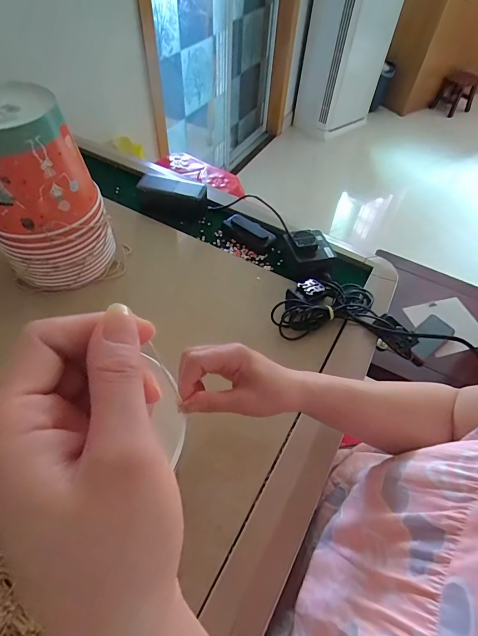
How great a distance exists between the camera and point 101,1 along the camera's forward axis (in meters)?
1.166

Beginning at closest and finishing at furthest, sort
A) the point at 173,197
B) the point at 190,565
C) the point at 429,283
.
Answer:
the point at 190,565 → the point at 173,197 → the point at 429,283

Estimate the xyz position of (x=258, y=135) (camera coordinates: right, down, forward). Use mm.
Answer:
(143, -1371, 2610)

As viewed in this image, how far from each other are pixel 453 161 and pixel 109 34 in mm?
2049

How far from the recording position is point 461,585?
0.223 metres

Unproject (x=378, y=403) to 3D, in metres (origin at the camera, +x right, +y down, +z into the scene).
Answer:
(0.143, 0.088, 0.358)

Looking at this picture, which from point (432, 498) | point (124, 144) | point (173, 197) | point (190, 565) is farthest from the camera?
point (124, 144)

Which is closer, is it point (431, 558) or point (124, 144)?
point (431, 558)

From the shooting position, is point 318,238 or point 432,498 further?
point 318,238

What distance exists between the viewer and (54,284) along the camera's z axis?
546 millimetres

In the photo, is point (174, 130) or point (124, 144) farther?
point (174, 130)

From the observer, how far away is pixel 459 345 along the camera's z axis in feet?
3.176

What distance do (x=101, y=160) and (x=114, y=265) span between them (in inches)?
13.69

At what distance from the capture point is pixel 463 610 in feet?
0.695

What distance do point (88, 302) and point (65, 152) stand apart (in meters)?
0.217

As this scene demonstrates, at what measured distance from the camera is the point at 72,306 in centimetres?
54.2

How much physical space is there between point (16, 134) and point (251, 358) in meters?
0.367

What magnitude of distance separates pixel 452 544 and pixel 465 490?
1.54 inches

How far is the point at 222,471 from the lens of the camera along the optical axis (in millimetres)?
413

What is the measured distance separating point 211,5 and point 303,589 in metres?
2.136

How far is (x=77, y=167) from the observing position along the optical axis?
48.0cm

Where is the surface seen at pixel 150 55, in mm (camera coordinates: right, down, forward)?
(-317, -938, 1246)

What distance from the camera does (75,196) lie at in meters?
0.476
